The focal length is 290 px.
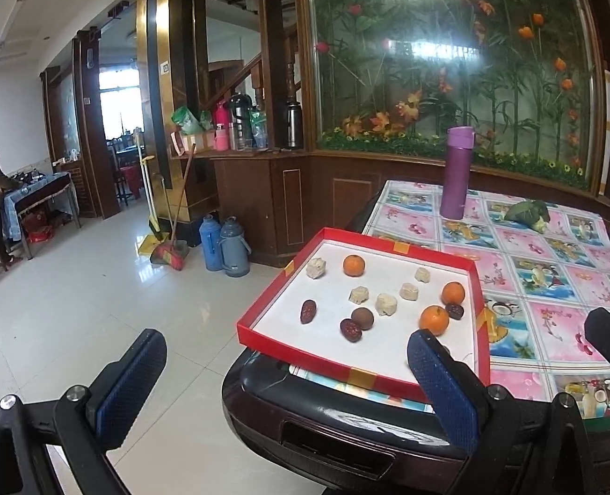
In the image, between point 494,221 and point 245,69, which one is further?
point 245,69

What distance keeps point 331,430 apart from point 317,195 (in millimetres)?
1591

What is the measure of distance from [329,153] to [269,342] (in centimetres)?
145.5

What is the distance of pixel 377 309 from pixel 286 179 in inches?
55.99

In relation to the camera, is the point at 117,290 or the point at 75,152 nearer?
the point at 117,290

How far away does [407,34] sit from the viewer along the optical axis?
116.9 cm

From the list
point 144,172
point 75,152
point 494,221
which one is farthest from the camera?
point 75,152

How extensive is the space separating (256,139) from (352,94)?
68.4cm

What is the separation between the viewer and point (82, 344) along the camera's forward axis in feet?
3.902

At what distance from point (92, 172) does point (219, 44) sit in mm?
3228

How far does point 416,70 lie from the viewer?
125.6 cm

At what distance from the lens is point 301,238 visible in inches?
73.97

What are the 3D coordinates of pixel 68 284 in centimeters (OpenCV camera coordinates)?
(-185.5, 29.7, 170.4)

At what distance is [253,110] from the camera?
5.706 feet

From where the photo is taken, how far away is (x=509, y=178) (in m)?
1.209

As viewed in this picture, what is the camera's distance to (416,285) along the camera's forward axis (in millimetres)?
391

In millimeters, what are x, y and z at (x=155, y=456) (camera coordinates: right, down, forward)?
(-527, 764, 733)

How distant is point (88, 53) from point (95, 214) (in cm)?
211.5

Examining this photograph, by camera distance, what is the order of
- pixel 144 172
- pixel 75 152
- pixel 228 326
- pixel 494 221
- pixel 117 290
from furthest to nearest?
1. pixel 75 152
2. pixel 144 172
3. pixel 117 290
4. pixel 228 326
5. pixel 494 221

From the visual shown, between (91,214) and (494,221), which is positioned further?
(91,214)

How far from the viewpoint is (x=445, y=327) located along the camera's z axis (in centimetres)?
29.0

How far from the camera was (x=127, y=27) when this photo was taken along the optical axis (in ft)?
9.096

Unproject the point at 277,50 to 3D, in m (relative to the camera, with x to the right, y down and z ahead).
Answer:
(-0.152, -1.228, 1.491)
